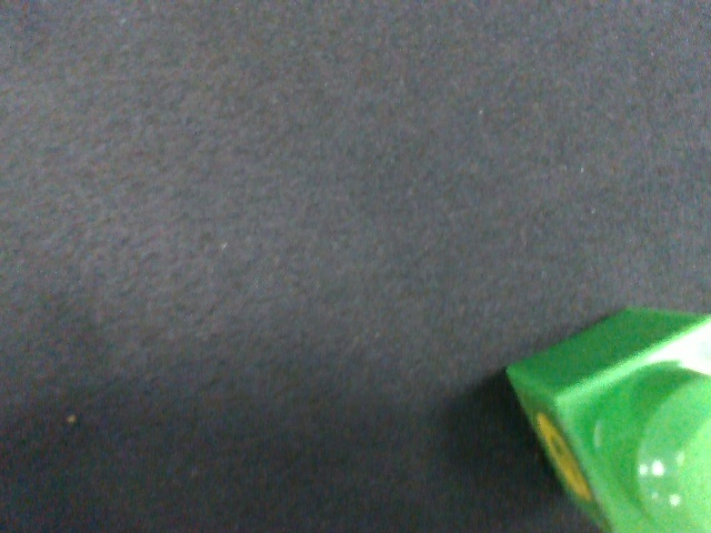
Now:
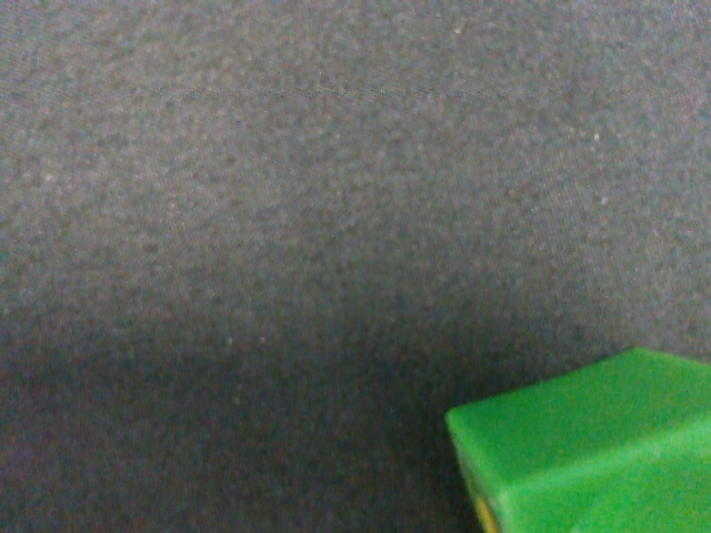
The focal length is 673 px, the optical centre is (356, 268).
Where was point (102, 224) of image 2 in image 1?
[262, 272]
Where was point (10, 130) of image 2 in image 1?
[193, 217]
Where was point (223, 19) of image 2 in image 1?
[324, 125]
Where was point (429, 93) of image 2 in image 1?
[467, 156]
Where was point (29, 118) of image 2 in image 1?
[204, 208]
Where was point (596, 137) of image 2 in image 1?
[582, 169]
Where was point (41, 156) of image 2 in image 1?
[216, 232]
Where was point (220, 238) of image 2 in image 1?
[340, 270]
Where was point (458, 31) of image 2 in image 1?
[480, 112]
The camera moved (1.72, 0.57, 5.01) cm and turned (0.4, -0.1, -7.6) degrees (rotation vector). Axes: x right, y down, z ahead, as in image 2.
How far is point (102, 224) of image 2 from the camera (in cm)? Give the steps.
Same point in image 1: (262, 272)
Lens distortion: small
With the camera's turn undone = (262, 272) rotated by (-0.4, 0.1, 7.6) degrees = (263, 264)
Disparity in x = 263 - 102 = 161 px
Pixels from centre = 263 - 356 = -93 px
Depth = (focal length × move right - pixels from centre × move ahead) / disparity = (673 × 1.72 - (-93) × 5.01) / 161 = (1157.56 - (-465.93)) / 161 = 1623.49 / 161 = 10.1 cm
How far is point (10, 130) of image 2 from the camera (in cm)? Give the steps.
Same point in image 1: (193, 217)
Lens distortion: small
With the camera's turn undone = (193, 217) rotated by (-0.4, 0.1, 7.6) degrees = (202, 201)
Disparity in x = 202 - 10 = 192 px
Pixels from centre = 202 - 356 = -154 px
Depth = (focal length × move right - pixels from centre × move ahead) / disparity = (673 × 1.72 - (-154) × 5.01) / 192 = (1157.56 - (-771.54)) / 192 = 1929.1 / 192 = 10.0 cm
